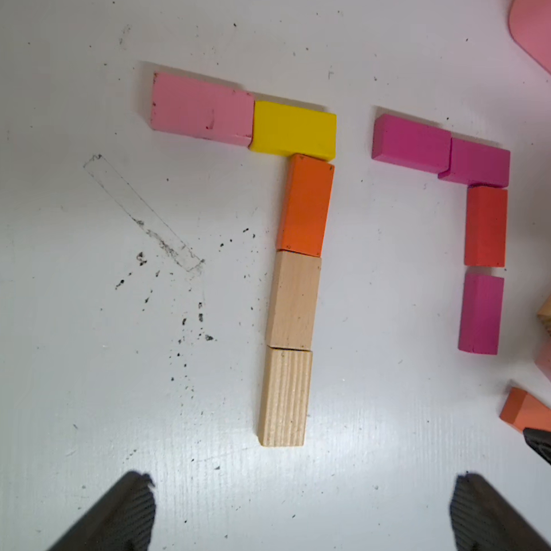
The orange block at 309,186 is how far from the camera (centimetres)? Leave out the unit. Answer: 25.5
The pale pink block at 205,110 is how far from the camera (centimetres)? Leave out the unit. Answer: 23.1
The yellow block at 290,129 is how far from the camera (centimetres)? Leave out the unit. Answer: 25.0
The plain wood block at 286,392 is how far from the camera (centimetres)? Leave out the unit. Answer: 25.2
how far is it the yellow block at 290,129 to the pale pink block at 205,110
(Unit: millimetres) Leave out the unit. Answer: 54
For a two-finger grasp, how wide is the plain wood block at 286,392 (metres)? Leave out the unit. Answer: 0.031
